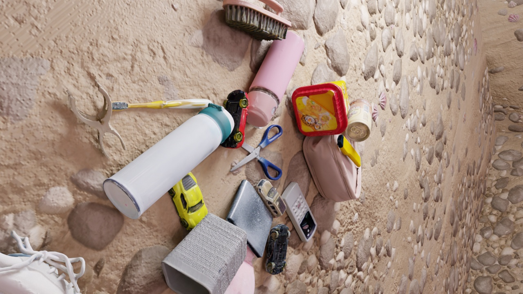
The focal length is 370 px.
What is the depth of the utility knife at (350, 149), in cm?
85.7
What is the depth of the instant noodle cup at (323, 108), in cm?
85.0
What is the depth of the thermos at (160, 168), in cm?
56.8
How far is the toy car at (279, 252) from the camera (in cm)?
78.6
